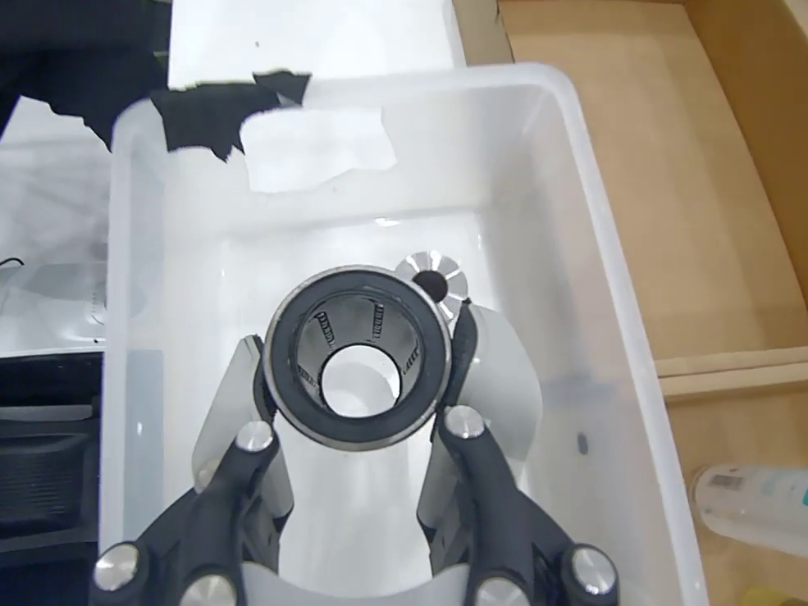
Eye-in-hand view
the bearing depth from viewpoint - 4 inches
object width the bearing - 2 inches
